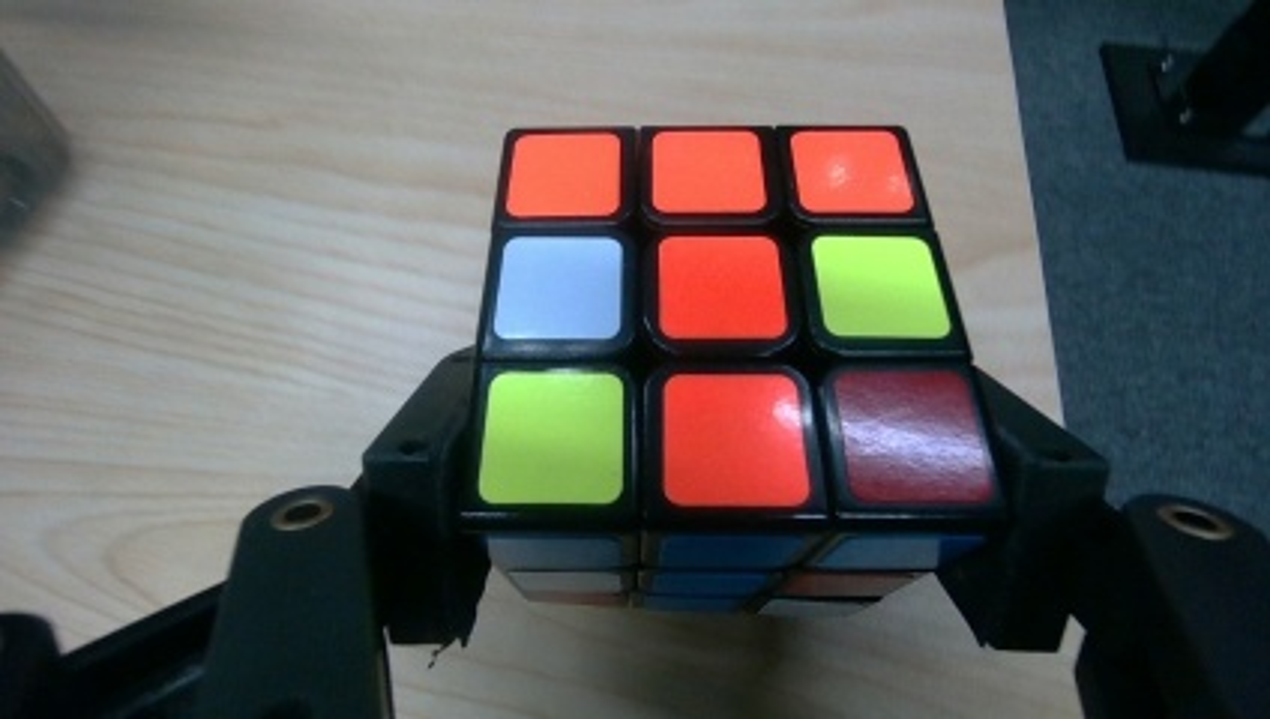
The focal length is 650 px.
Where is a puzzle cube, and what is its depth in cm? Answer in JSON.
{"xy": [720, 322], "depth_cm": 8.1}
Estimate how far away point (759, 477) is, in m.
0.07
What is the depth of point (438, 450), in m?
0.07
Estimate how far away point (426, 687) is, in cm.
12.3
